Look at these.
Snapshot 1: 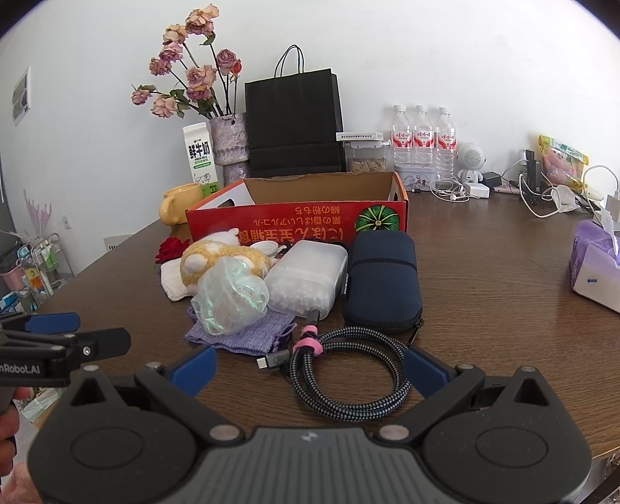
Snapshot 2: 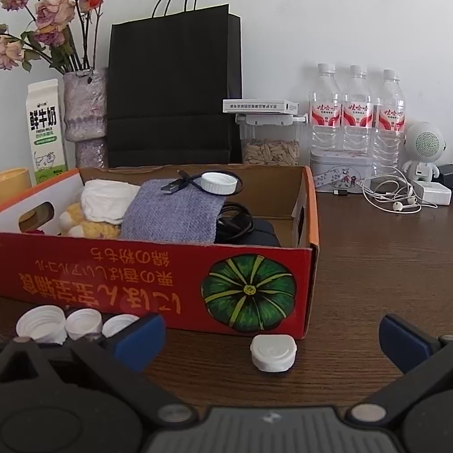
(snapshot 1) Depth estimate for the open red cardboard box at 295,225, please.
0.386 meters
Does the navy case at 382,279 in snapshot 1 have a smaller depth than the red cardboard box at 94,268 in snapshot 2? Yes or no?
no
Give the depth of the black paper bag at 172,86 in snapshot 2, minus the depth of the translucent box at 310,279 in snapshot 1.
0.265 meters
